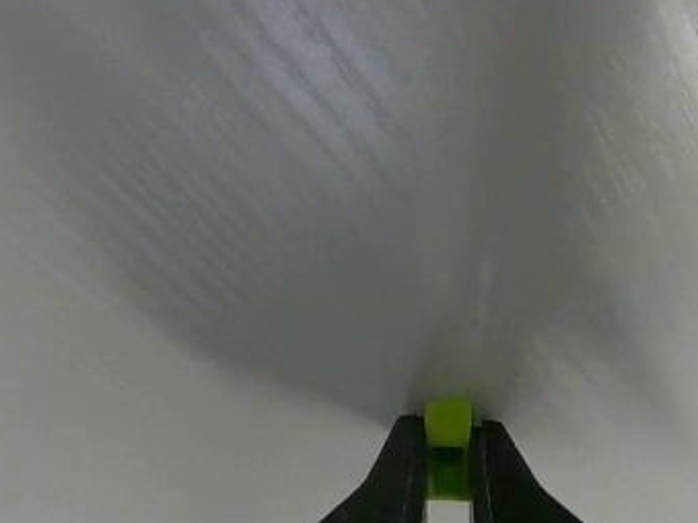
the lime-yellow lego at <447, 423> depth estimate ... 0.140 meters
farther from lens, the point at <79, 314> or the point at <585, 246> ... the point at <79, 314>
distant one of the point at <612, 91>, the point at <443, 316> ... the point at <443, 316>
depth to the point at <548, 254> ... 0.120 meters
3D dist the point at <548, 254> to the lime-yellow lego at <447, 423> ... 0.038 meters
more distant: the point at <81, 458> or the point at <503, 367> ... the point at <81, 458>
